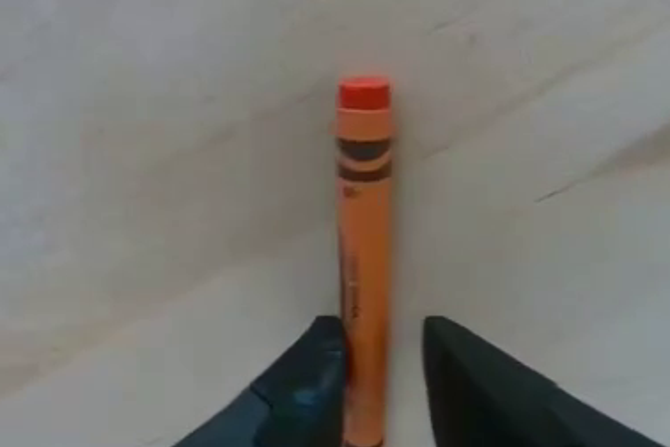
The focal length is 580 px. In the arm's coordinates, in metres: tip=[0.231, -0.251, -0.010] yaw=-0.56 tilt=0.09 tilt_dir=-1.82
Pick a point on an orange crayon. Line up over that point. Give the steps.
Orange crayon: at (364, 128)
Spot straight below the gripper: (391, 346)
Error right in the picture ≈ -0.005 m
Error up in the picture ≈ 0.043 m
Picture right, in the arm's axes = (cos(yaw), sin(yaw)) = (cos(-0.56), sin(-0.56)) = (0.847, -0.531)
Picture up, in the arm's axes = (-sin(yaw), cos(yaw)) = (0.531, 0.847)
Move = error right · picture right + error up · picture up = -0.005 · (0.847, -0.531) + 0.043 · (0.531, 0.847) = (0.019, 0.039) m
New position = tip + move = (0.231, -0.251) + (0.019, 0.039) = (0.250, -0.212) m
Distance to move = √(0.019² + 0.039²) = 0.043 m
Lined up to begin with (within 0.02 m)? 0.043 ≥ 0.02, so no
